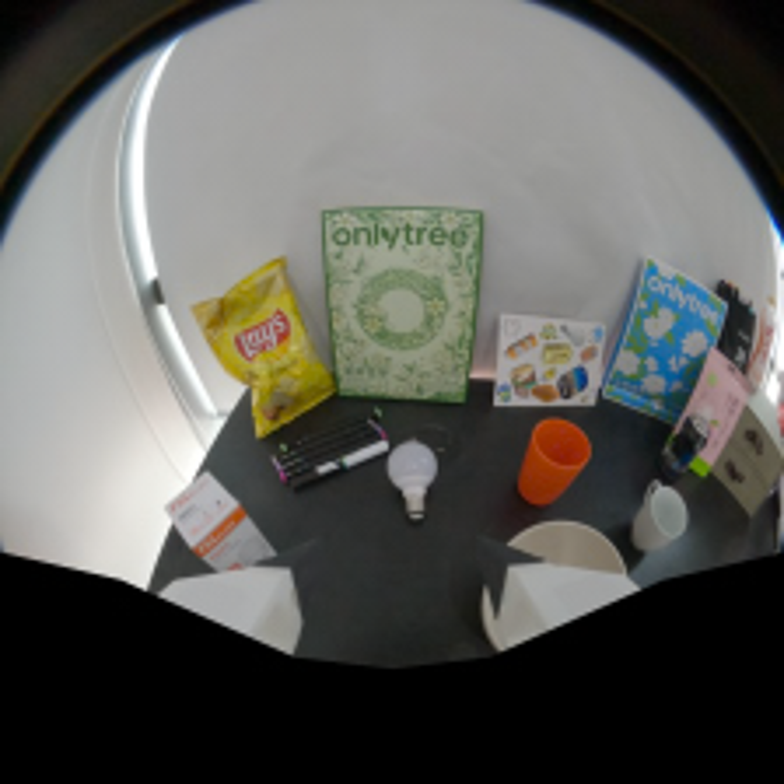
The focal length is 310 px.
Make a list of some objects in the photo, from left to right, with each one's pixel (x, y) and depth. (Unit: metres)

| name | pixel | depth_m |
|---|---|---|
| white orange box | [211, 523] | 0.196 |
| yellow chip bag | [257, 334] | 0.394 |
| green onlytree box | [400, 281] | 0.383 |
| white light bulb | [411, 467] | 0.321 |
| orange plastic cup | [558, 453] | 0.341 |
| white bowl | [568, 544] | 0.241 |

